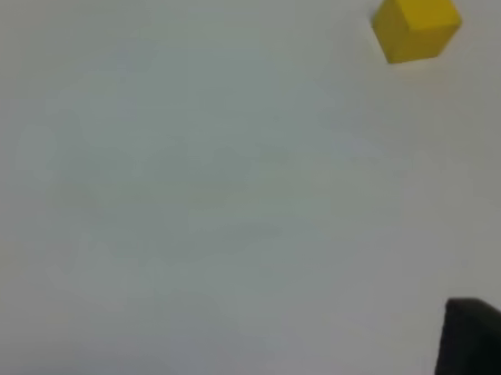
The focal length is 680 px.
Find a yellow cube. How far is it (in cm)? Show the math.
Pixel: (416, 19)
Opposite edges: (373, 28), (458, 14)
Span in the image = √((458 - 373)² + (28 - 14)²) = 86 px
True span ≈ 5.8 cm
Distance from the camera = focal length × true span / span in the image = 680 × 5.8 / 86 = 45.9 cm
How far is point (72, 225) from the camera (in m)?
0.406
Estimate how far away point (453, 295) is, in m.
0.405
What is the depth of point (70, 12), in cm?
48.1
